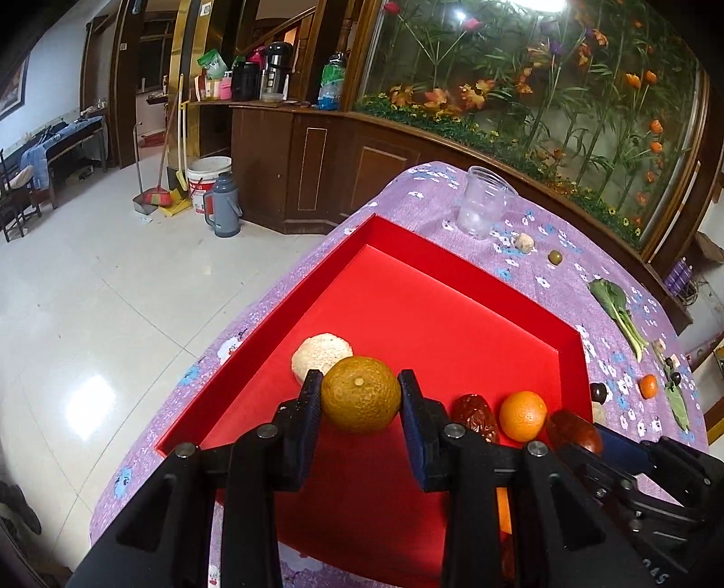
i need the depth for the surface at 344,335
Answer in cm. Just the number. 18.2
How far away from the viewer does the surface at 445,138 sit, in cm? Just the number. 107.7
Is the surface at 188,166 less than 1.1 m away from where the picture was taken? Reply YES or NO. NO
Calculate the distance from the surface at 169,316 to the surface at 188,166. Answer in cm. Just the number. 109.8
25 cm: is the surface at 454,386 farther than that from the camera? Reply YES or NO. NO
